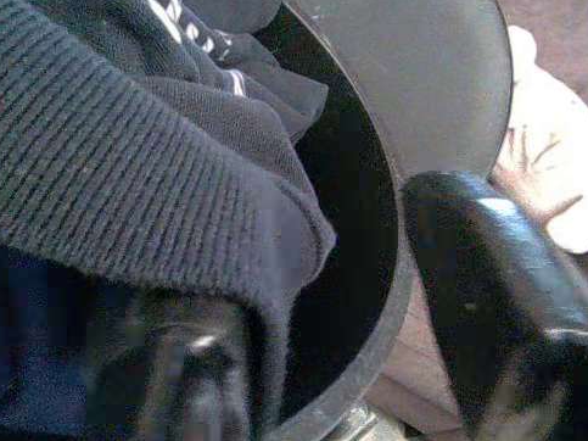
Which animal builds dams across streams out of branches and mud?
The beaver
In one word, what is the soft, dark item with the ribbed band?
Garment
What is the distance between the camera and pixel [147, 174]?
60mm
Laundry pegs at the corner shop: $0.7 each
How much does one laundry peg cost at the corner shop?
$0.7
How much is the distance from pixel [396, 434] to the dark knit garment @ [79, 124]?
1013mm
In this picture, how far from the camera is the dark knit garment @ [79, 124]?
59mm
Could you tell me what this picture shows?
A close-up view from a gripper shows dark ribbed knit fabric in a round black container, with a rounded grey surface and something pale beyond it.
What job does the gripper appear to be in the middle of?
Handling clothing at a round bin
